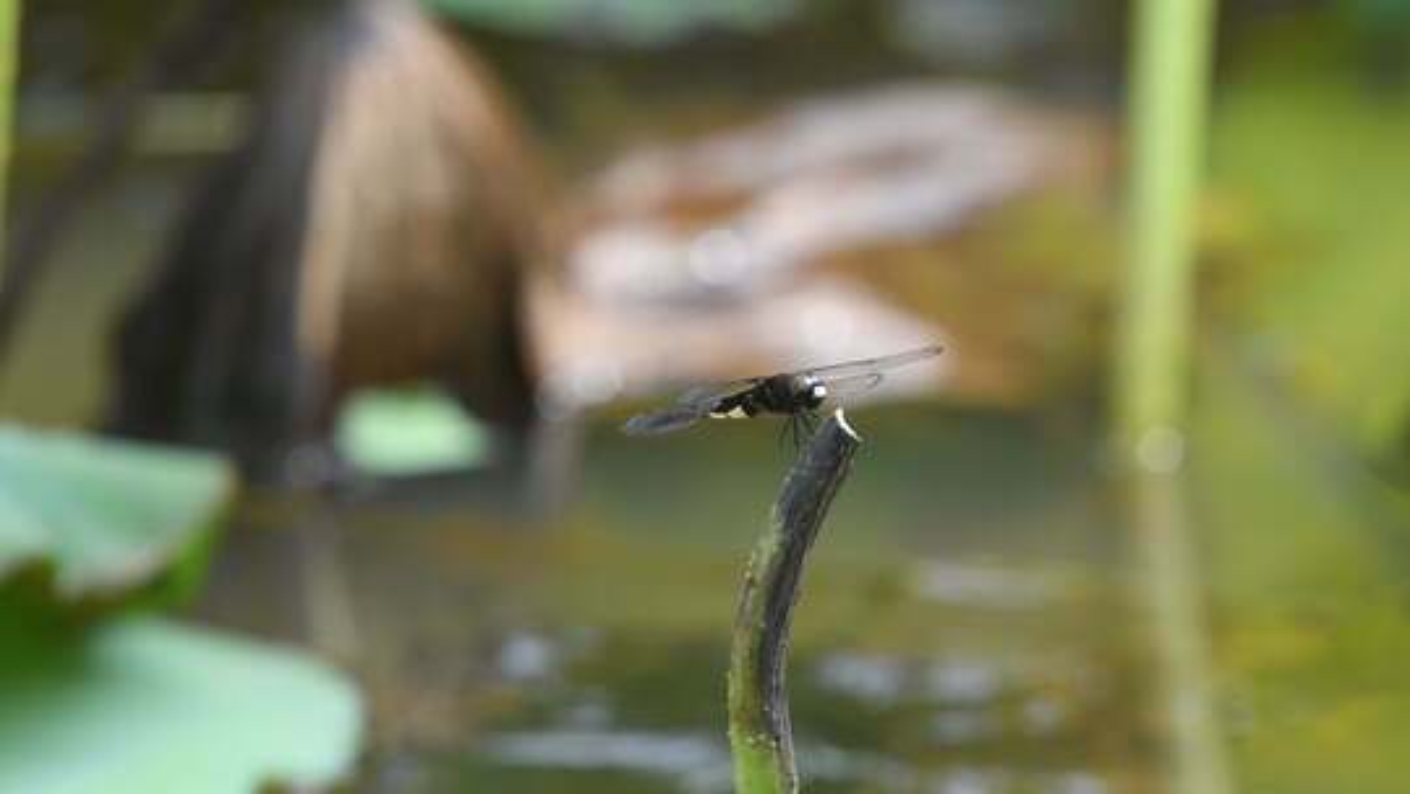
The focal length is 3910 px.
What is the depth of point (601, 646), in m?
0.97
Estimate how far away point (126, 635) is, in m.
0.92
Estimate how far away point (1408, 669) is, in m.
0.93
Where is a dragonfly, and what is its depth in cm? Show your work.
Location: (776, 395)
Edge pixels: (622, 429), (941, 351)
Size in the image = √((941 - 622)² + (429 - 351)²) = 328 px
Physical size ≈ 5.5 cm
Distance = focal length · physical size / size in the image = 3910 · 5.5 / 328 = 65.6 cm
